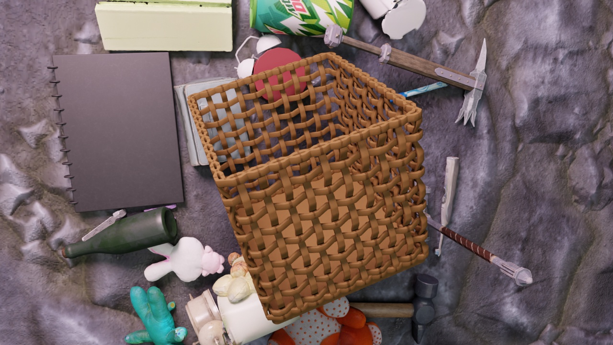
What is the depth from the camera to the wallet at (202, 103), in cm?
67.5
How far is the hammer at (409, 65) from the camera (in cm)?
69.3
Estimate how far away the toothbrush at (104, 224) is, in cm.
60.4
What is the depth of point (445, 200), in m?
0.786
